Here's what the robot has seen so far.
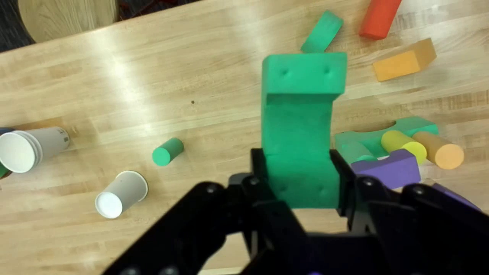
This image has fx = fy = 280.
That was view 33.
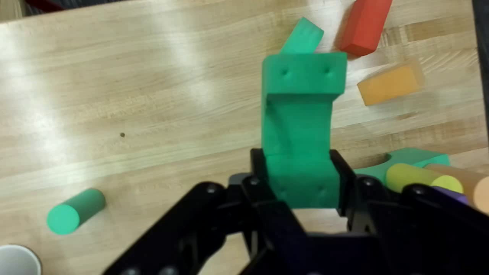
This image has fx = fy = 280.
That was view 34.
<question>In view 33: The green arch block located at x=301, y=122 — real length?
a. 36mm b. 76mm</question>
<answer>b. 76mm</answer>
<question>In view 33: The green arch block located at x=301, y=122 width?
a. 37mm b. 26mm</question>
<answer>a. 37mm</answer>
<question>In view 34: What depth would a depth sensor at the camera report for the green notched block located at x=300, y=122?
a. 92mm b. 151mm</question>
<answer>b. 151mm</answer>
